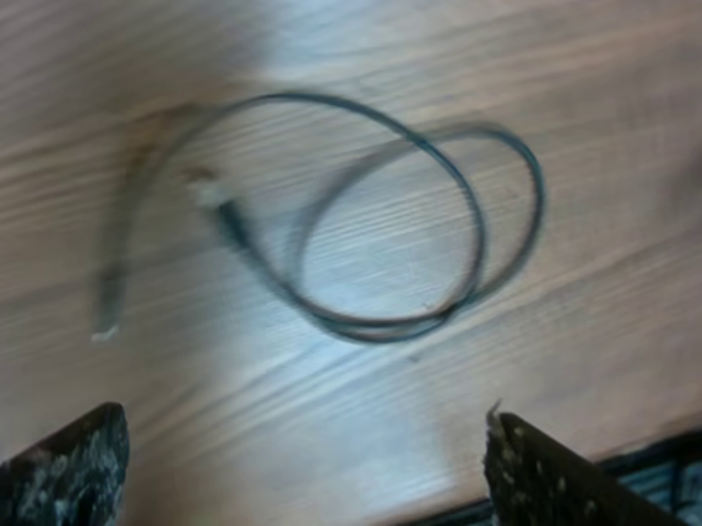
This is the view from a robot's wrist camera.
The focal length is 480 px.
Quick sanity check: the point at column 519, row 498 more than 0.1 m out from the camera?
no
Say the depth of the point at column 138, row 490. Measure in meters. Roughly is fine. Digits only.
0.32
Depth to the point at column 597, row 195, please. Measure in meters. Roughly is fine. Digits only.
0.29
